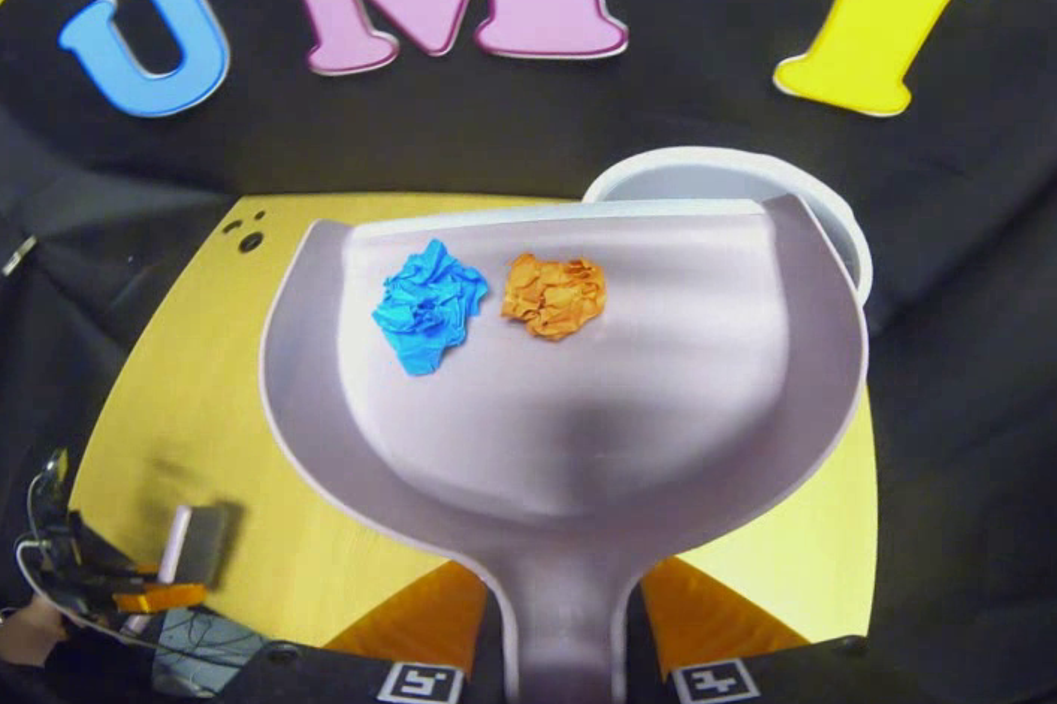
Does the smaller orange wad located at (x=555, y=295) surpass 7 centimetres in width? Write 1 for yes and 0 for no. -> 0
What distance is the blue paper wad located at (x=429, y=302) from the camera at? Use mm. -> 181
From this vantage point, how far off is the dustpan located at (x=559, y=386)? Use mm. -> 173
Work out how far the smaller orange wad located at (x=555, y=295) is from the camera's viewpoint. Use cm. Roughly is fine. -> 18
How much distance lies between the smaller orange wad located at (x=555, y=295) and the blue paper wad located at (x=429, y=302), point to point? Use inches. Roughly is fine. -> 2
